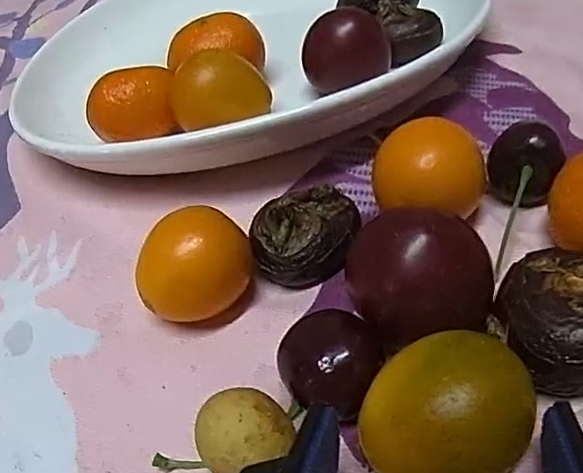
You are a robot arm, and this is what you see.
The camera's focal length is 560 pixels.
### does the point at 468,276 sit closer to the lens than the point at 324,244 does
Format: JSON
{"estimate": true}

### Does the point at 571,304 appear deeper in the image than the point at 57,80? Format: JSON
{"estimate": false}

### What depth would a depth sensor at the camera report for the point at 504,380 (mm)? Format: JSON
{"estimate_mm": 111}

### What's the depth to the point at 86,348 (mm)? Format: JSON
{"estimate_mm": 182}

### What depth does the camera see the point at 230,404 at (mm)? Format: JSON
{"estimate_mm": 131}

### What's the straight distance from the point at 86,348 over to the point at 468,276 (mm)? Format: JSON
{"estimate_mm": 128}

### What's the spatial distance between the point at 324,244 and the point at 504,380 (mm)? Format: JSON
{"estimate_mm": 77}

